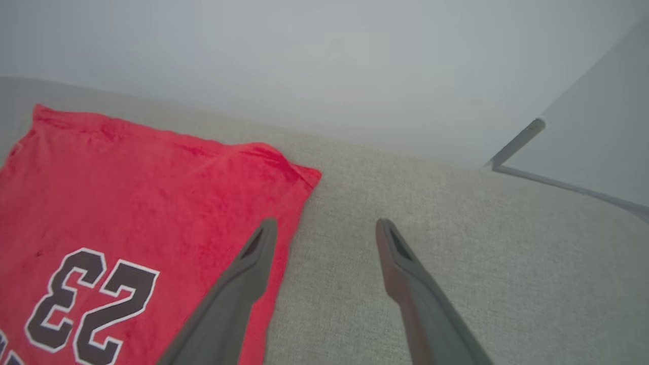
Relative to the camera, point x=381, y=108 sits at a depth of 44.5 cm.
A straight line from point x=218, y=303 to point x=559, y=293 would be 31.0 cm long.
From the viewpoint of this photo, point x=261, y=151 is 26.9 cm away.
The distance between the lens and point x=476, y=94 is 37.9 cm.
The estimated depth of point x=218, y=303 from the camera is 7.2 cm.
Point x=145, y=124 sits 30.6 cm from the camera.
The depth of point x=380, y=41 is 34.2 cm.
